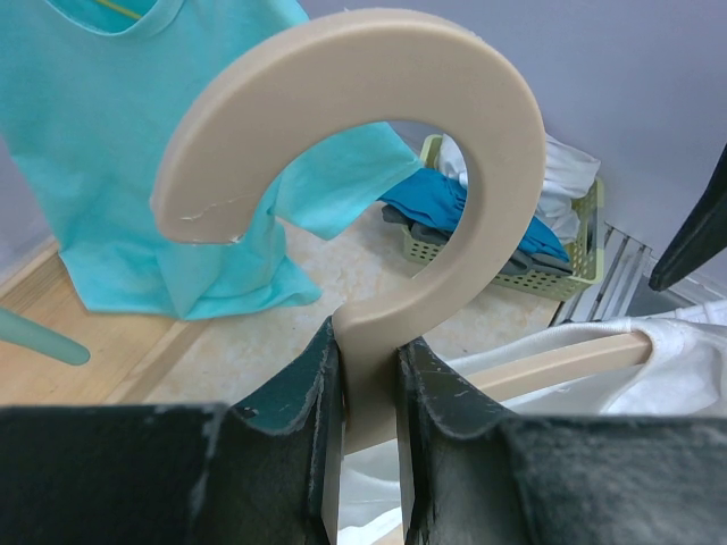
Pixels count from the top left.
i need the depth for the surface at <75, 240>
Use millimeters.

600 mm.

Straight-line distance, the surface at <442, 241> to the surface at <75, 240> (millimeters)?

503 mm.

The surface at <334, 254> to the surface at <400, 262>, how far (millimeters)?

105 mm.

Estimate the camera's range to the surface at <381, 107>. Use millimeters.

81 mm.

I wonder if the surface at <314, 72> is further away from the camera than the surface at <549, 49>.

No.

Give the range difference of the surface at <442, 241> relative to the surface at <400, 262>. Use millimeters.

-93 mm.

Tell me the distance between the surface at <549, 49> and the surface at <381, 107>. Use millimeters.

660 mm.

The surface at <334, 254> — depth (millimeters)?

705 mm.

